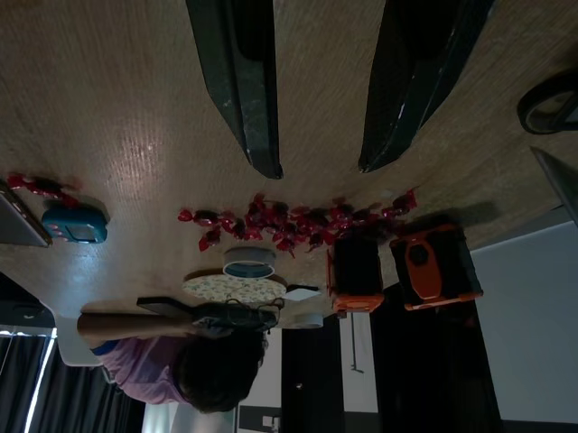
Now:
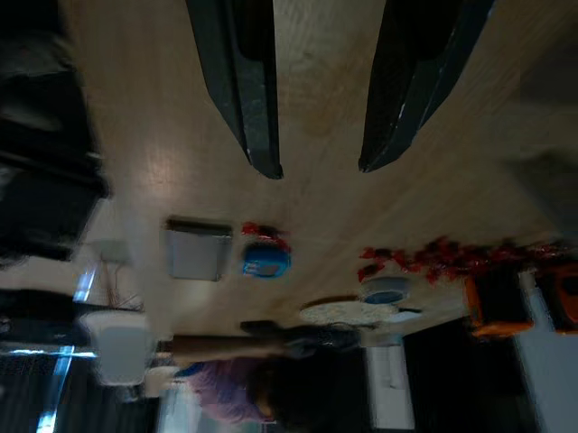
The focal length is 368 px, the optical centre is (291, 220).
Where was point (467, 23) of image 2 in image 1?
on the gripper
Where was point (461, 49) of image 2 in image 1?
on the gripper
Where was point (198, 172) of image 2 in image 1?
out of view
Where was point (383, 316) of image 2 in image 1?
[277, 293]
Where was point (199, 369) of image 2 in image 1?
[112, 348]
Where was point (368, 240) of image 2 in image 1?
[176, 199]
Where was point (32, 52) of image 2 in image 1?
out of view
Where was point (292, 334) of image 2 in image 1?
[198, 312]
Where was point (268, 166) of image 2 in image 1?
on the gripper
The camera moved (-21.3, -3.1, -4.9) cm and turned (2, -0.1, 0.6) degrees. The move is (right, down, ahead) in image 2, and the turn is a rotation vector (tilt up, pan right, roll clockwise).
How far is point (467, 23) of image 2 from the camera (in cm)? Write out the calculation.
Same point in image 1: it moves with the camera, so can't triangulate
Estimated depth ≈ 6.2 cm
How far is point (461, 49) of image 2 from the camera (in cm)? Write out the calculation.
Same point in image 1: it moves with the camera, so can't triangulate
Estimated depth ≈ 6.6 cm
